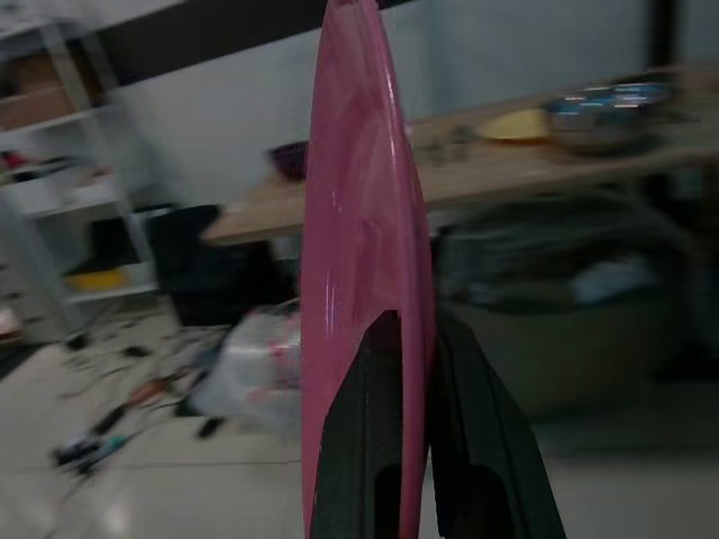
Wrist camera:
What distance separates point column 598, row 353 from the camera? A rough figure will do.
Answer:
84 cm
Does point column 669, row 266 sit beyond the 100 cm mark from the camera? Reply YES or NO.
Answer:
NO
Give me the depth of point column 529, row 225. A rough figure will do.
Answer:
98 cm
